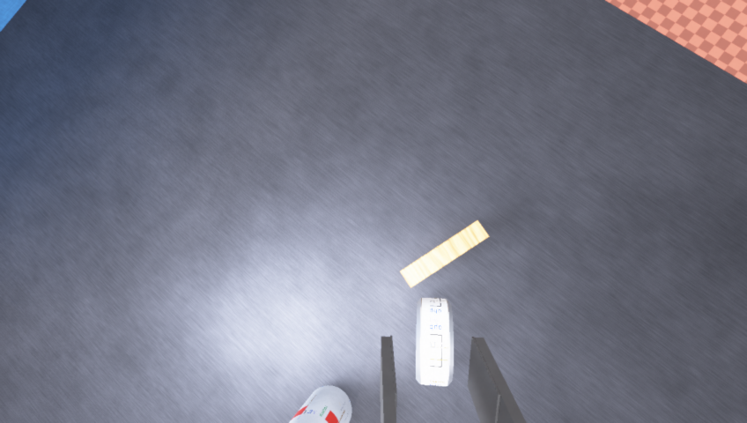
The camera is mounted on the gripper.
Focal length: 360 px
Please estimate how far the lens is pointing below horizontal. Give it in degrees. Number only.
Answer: 80
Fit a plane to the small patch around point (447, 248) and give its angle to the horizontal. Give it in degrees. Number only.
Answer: 0
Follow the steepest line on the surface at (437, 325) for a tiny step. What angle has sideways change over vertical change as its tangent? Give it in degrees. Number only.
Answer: 59
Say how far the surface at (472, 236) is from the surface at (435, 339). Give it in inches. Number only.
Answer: 4.2
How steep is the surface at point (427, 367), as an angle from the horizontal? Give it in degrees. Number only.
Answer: 23
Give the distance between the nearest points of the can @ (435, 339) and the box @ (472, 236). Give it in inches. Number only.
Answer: 0.6
